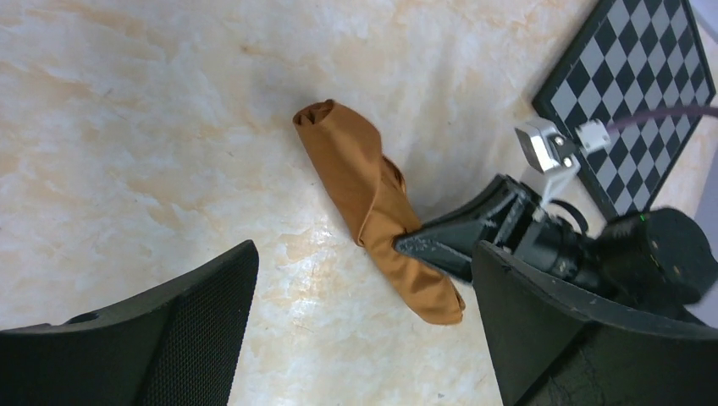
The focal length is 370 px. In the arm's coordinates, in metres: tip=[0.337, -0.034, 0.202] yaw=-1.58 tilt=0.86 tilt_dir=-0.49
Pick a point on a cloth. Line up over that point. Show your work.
Cloth: pixel (362, 179)
Spot straight below the gripper: (261, 200)
Offset right in the image ≈ 0.066 m
Offset up in the image ≈ 0.019 m
Image right, in the arm's axes = (cos(yaw), sin(yaw)) = (cos(-1.58), sin(-1.58)) = (-0.009, -1.000)
Image up, in the arm's axes = (-sin(yaw), cos(yaw)) = (1.000, -0.009)
Move = offset right × image right + offset up × image up = 0.066 × (-0.009, -1.000) + 0.019 × (1.000, -0.009) = (0.018, -0.066) m
Goal = tip + move = (0.337, -0.034) + (0.018, -0.066) = (0.355, -0.100) m
Length of the move = √(0.018² + (-0.066)²) = 0.068 m
Lined up already (within 0.02 m)? 0.068 ≥ 0.02, so no
